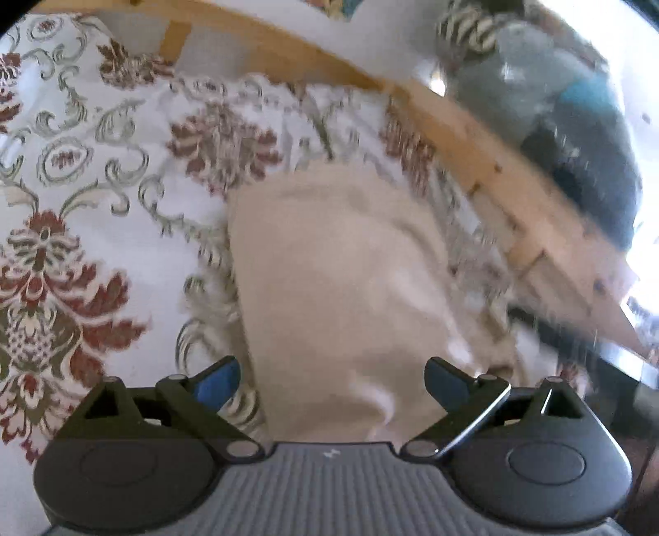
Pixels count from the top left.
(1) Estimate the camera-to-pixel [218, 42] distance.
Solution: 40.7 centimeters
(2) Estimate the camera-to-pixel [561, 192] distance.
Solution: 43.2 centimeters
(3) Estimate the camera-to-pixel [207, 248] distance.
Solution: 25.1 centimeters
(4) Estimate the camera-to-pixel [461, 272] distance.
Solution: 40.7 centimeters
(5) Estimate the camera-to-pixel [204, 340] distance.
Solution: 18.9 centimeters
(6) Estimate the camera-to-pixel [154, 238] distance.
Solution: 22.1 centimeters
